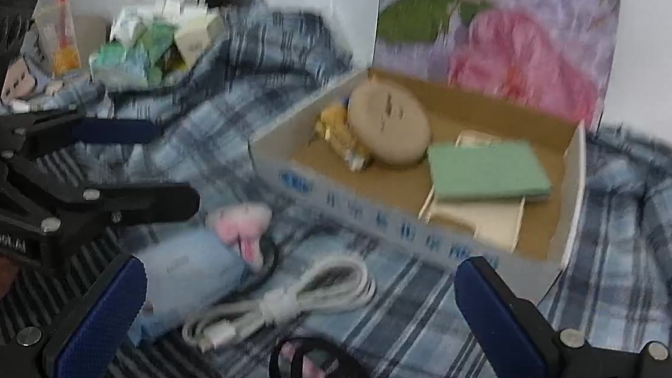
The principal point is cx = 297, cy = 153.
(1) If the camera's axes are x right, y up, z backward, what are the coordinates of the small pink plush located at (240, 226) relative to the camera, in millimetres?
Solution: (-37, -48, -235)
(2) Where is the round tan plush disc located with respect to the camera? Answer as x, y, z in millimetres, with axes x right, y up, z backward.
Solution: (77, 30, -310)
